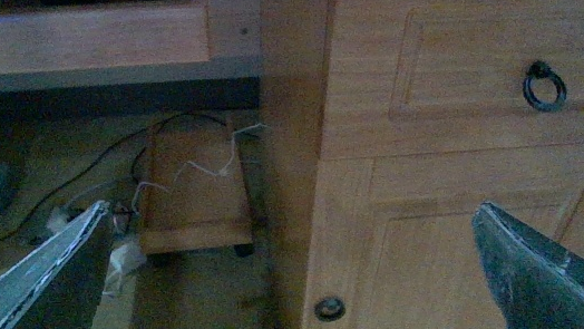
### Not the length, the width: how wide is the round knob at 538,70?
4.3 centimetres

